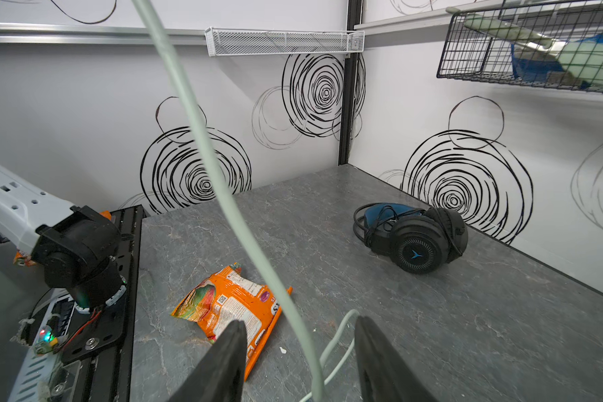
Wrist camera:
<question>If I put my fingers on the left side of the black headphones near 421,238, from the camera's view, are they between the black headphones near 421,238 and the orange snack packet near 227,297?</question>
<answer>Yes.</answer>
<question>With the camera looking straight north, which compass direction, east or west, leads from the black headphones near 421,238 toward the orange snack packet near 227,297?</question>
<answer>West.</answer>
